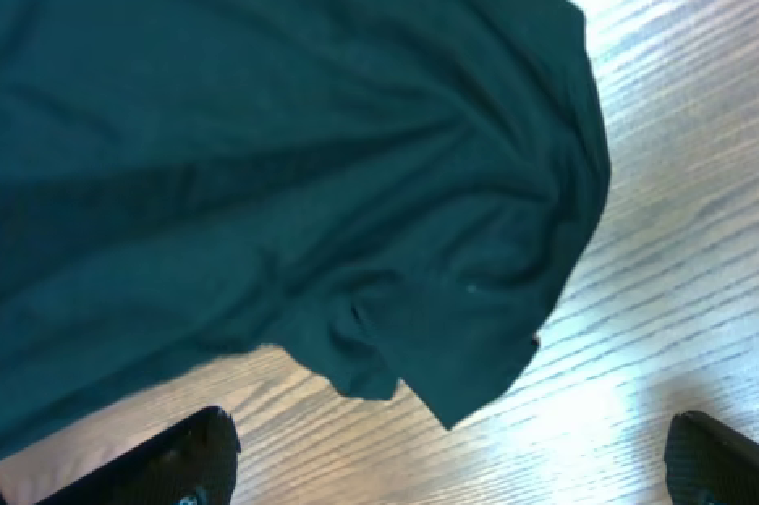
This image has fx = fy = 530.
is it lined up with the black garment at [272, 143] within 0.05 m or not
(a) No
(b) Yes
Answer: a
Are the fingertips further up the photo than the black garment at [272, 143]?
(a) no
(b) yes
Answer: a
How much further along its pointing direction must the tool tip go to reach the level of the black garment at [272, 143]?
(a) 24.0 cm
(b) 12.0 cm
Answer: a
